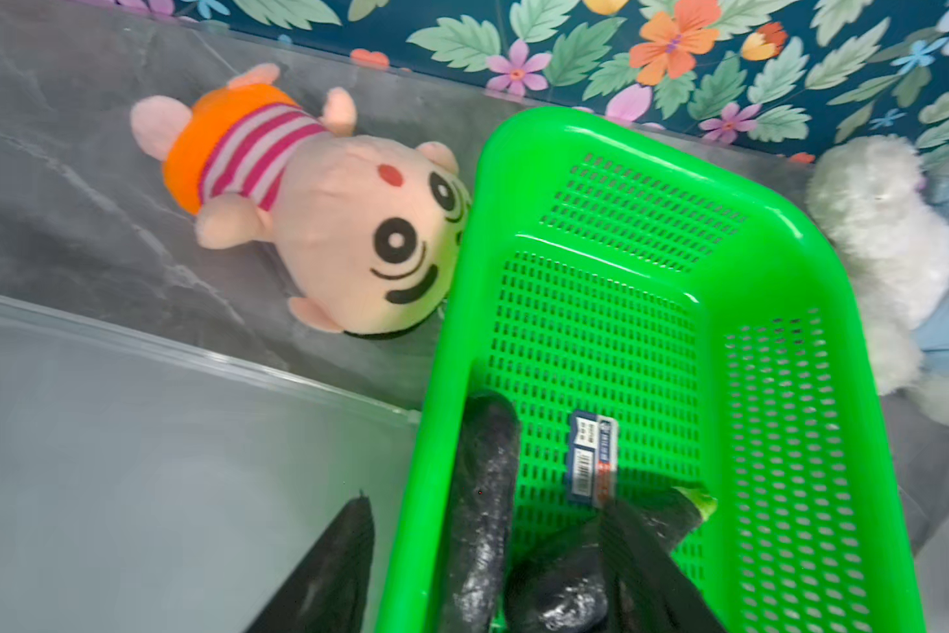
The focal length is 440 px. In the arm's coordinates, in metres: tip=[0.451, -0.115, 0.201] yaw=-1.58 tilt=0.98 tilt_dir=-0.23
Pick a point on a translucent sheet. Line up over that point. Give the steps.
Translucent sheet: pixel (95, 454)
Where the gripper would land: (425, 517)
Gap right in the picture ~ -0.150 m
Gap up in the picture ~ 0.027 m
Picture right, in the arm's axes = (cos(yaw), sin(yaw)) = (cos(-1.58), sin(-1.58)) = (-0.009, -1.000)
Picture up, in the arm's axes = (-sin(yaw), cos(yaw)) = (1.000, -0.009)
Move = gap right * picture right + gap up * picture up = -0.150 * (-0.009, -1.000) + 0.027 * (1.000, -0.009) = (0.028, 0.150) m
Target = tip + move = (0.451, -0.115) + (0.028, 0.150) = (0.479, 0.035) m
Distance to move = sqrt(0.028**2 + 0.150**2) = 0.153 m
Already lined up (within 0.02 m)? 0.153 >= 0.02, so no
